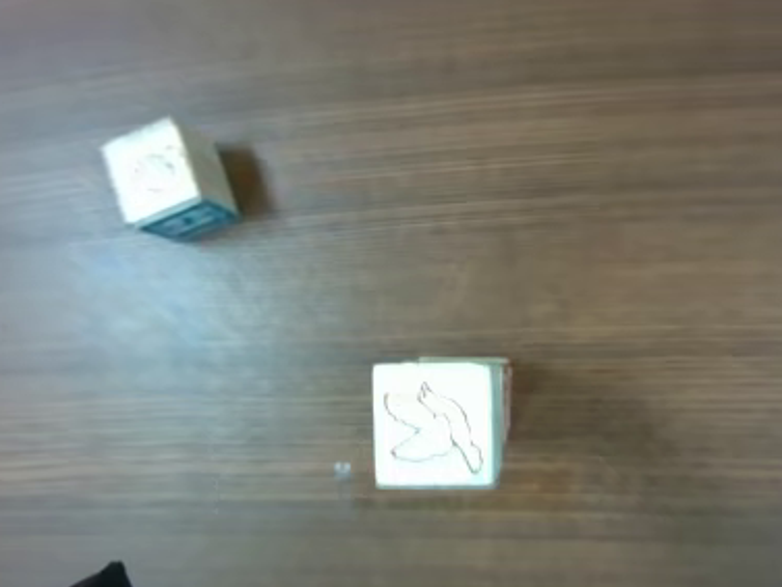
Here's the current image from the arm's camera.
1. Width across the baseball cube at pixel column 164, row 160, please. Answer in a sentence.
In reality, the baseball cube at pixel column 164, row 160 is 1.5 in wide.
